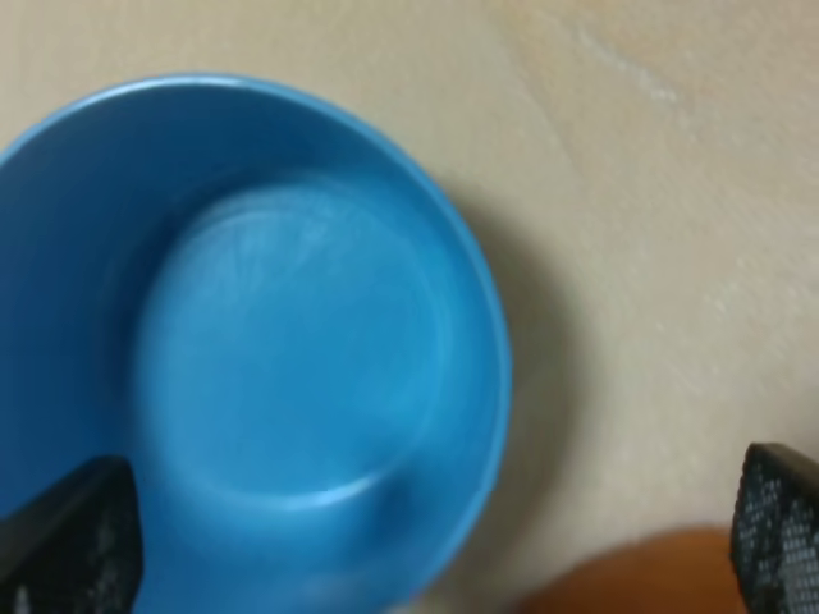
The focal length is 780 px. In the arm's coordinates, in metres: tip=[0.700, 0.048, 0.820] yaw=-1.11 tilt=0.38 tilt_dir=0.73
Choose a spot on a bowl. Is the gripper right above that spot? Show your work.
Bowl: pixel (251, 306)
Going straight down, the gripper lands at: (441, 425)
Gap right in the image ~ -0.048 m
Gap up in the image ~ 0.027 m
Image right, in the arm's axes = (cos(yaw), sin(yaw)) = (cos(-1.11), sin(-1.11)) = (0.445, -0.896)
Image up, in the arm's axes = (-sin(yaw), cos(yaw)) = (0.896, 0.445)
Move = gap right * image right + gap up * image up = -0.048 * (0.445, -0.896) + 0.027 * (0.896, 0.445) = (0.003, 0.055) m
New position = tip + move = (0.700, 0.048) + (0.003, 0.055) = (0.703, 0.103) m
Length of the move = sqrt(0.003**2 + 0.055**2) = 0.055 m
Lined up (within 0.02 m)? 0.055 >= 0.02, so no
